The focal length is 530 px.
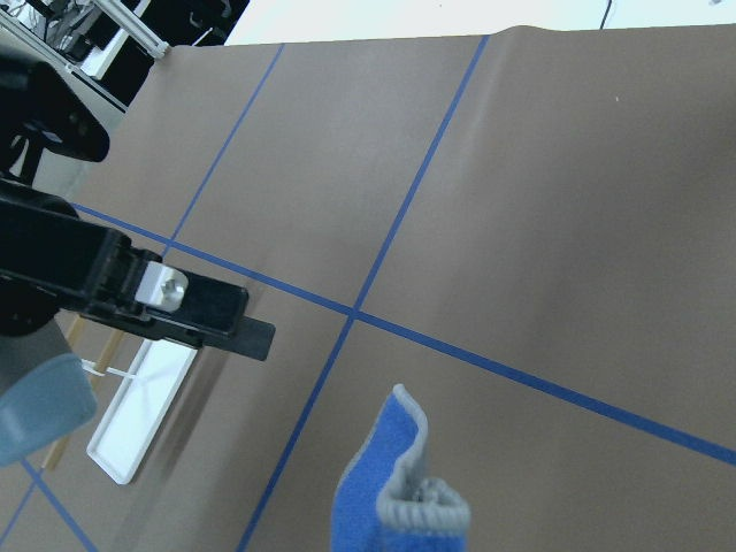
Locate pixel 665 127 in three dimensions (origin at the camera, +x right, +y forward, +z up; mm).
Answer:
(284, 510, 142)

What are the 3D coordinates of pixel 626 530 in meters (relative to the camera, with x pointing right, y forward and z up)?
(0.192, 0.396, -0.192)

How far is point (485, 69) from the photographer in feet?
2.16

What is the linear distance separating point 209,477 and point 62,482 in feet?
0.94

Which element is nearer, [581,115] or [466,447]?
[466,447]

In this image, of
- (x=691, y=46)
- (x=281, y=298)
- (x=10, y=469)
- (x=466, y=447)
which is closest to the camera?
(x=466, y=447)

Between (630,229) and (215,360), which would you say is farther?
(215,360)

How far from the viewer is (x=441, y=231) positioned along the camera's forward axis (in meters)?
0.59

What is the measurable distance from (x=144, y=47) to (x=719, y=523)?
1.24 meters

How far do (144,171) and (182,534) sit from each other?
664 millimetres

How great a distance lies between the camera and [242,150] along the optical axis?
0.86m

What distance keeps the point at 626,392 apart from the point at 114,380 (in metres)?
0.69

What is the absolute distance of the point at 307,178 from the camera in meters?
0.75

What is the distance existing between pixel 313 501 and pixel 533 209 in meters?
0.37

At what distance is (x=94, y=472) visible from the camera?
0.73m

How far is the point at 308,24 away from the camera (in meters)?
1.11

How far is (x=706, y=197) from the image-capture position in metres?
0.46

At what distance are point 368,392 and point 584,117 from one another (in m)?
0.37

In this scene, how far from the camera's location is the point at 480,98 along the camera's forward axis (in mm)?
646

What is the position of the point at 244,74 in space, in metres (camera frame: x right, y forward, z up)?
(-0.226, 0.959, 0.361)

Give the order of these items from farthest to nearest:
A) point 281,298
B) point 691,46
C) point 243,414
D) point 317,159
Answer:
1. point 317,159
2. point 281,298
3. point 243,414
4. point 691,46

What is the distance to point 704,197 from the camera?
1.527ft

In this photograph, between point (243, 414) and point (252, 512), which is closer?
point (252, 512)
